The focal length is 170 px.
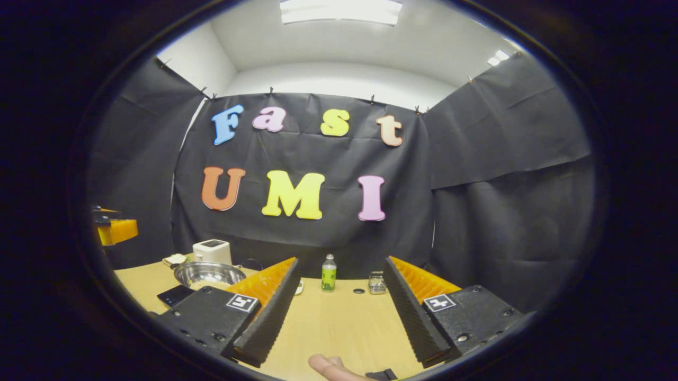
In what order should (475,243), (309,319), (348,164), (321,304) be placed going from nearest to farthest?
(309,319) → (321,304) → (475,243) → (348,164)

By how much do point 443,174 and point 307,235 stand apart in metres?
0.934

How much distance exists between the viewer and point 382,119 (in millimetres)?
1143

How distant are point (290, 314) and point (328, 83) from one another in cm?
175.4

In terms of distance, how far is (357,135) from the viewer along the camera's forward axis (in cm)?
110.8

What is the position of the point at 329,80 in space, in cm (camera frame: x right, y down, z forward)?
(-9.8, -116.2, 121.6)

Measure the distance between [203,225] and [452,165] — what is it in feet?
5.150

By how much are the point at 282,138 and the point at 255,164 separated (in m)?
0.263

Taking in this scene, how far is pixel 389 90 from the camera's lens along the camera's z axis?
1.366m

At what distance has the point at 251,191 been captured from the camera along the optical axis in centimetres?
92.3

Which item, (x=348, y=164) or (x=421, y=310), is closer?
(x=421, y=310)

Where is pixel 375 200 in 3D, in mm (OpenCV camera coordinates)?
(213, 41, 1020)

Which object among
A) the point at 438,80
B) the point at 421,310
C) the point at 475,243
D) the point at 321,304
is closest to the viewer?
the point at 421,310

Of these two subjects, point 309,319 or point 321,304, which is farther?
point 321,304

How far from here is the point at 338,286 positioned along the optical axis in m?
0.723

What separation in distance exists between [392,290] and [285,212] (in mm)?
928

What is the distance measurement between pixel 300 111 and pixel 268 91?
0.403m

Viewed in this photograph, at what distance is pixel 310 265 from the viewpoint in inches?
35.88

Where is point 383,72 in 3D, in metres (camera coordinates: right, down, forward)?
(0.490, -1.595, 1.436)

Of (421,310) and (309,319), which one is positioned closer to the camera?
(421,310)

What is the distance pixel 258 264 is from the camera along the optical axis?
864mm

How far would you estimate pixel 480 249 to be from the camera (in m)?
0.569

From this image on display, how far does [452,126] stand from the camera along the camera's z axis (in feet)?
2.771
